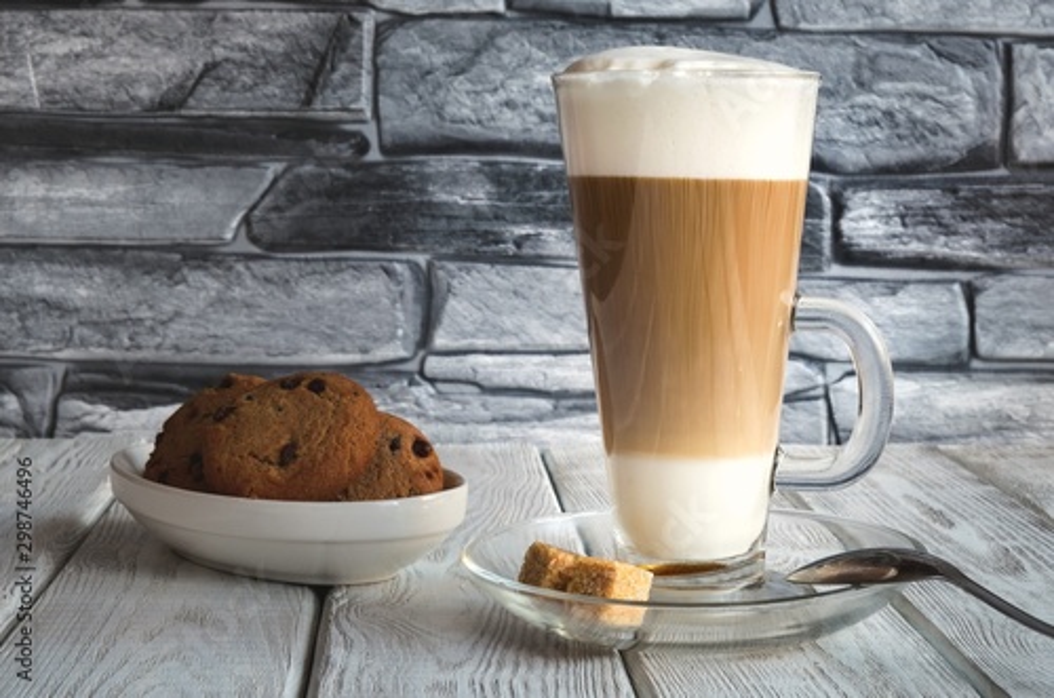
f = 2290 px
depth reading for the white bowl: 0.732 metres
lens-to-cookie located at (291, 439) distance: 0.753 metres
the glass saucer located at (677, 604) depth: 0.658 metres
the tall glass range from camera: 0.724 metres
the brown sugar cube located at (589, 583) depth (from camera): 0.677 metres
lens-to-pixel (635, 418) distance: 0.739 metres
